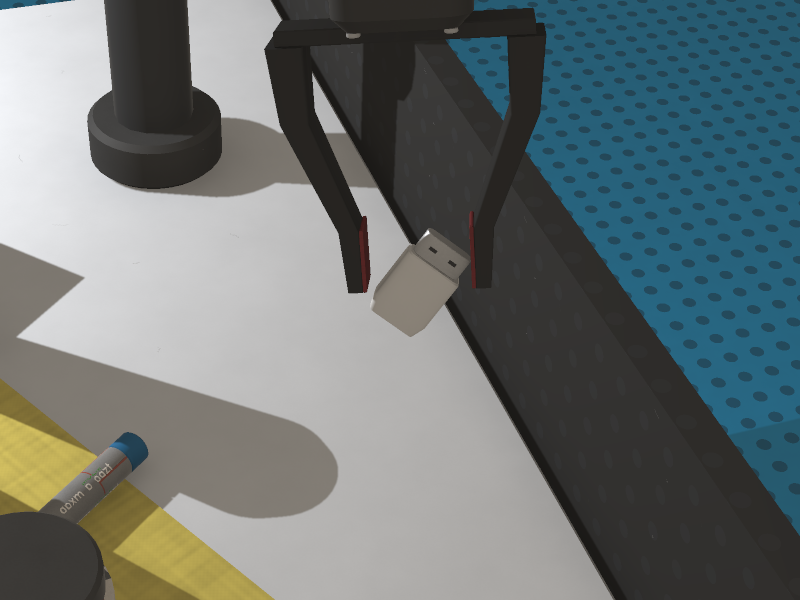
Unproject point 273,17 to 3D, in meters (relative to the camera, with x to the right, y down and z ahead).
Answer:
(-0.100, -0.223, 1.239)

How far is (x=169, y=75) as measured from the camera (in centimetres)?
102.2

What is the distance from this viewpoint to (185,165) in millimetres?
1047

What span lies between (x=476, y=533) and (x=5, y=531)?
27.5cm

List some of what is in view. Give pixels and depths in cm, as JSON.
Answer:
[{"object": "plug", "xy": [419, 283], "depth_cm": 59.1}]

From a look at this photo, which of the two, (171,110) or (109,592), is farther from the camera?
(171,110)

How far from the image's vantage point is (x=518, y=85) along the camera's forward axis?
1.828 feet

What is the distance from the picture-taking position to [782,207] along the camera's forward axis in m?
2.488

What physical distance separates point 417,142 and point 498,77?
1.791 meters

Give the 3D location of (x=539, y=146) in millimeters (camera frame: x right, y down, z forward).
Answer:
(231, -254, 2595)

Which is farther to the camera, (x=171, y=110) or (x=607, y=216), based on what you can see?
(x=607, y=216)

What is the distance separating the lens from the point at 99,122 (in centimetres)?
105.2

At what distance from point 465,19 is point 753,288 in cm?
184.2

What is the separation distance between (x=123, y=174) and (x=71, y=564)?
0.459 metres

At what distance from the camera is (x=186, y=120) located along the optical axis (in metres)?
1.056

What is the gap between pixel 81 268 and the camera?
0.987 metres

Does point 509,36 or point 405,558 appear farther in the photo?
point 405,558

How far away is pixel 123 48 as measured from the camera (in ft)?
3.304
